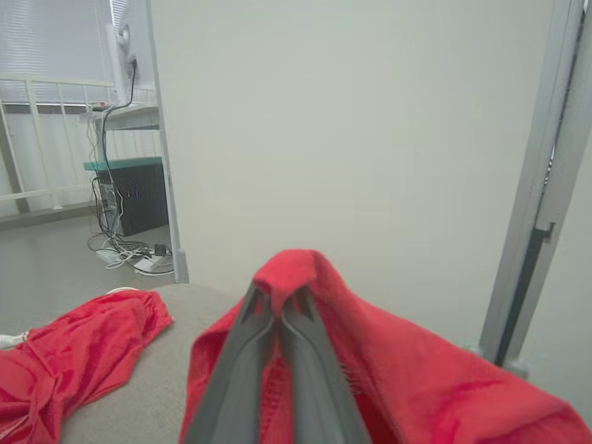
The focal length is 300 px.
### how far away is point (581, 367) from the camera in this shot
499mm

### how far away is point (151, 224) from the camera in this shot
1962mm

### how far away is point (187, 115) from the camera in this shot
930mm

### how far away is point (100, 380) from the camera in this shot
296mm

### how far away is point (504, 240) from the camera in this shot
538mm

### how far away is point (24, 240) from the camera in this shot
2014mm

